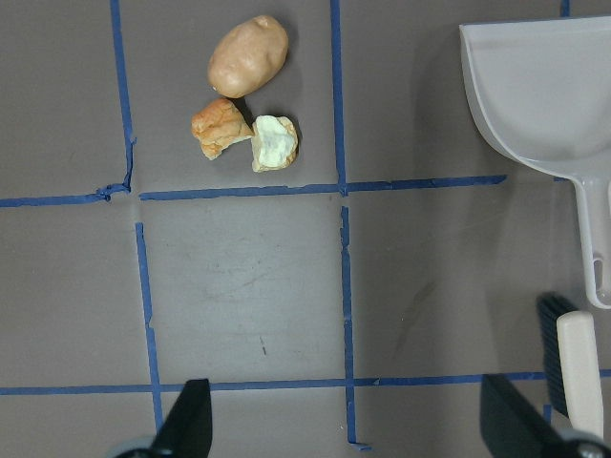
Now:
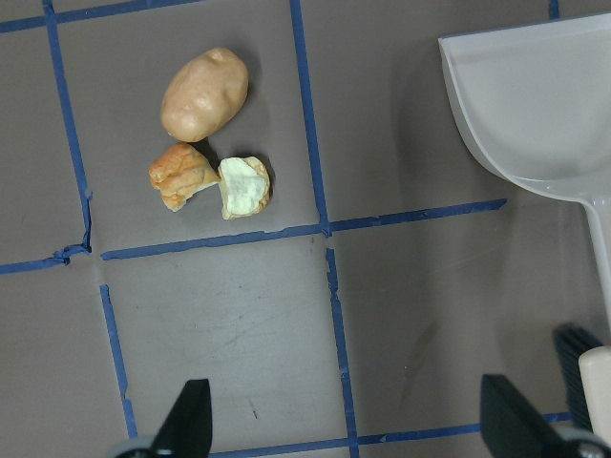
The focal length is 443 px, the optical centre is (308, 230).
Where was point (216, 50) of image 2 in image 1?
[262, 17]
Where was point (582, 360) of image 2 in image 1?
[560, 321]
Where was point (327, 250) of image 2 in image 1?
[342, 208]
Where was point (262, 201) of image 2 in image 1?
[289, 158]
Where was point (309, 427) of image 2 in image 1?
[312, 367]
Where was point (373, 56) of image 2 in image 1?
[400, 36]
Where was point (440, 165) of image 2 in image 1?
[450, 140]
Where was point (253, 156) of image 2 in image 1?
[285, 117]
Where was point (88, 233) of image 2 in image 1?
[129, 174]
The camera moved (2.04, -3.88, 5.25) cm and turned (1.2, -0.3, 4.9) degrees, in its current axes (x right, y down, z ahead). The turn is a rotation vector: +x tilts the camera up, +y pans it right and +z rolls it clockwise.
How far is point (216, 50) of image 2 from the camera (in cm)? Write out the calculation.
In image 1: (262, 17)
Lens distortion: small
Without the rotation = (262, 17) rotated by (-1.2, 0.3, -4.9) degrees = (247, 33)
Disparity in x = 247 - 216 = 31 px
Pixels from centre = 247 - 308 = -61 px
Depth = (focal length · move right - pixels from centre · move ahead) / disparity = (443 · 2.04 - (-61) · 5.25) / 31 = (903.72 - (-320.25)) / 31 = 1223.97 / 31 = 39.5 cm
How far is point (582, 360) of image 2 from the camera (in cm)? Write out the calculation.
In image 1: (560, 321)
Lens distortion: small
Without the rotation = (560, 321) rotated by (-1.2, 0.3, -4.9) degrees = (571, 309)
Disparity in y = 309 - 360 = -51 px
Pixels from centre = 309 - 230 = 79 px
Depth = (focal length · move down - pixels from centre · move ahead) / disparity = (443 · (-3.88) - 79 · 5.25) / (-51) = (-1718.84 - 414.75) / (-51) = -2133.59 / (-51) = 41.8 cm
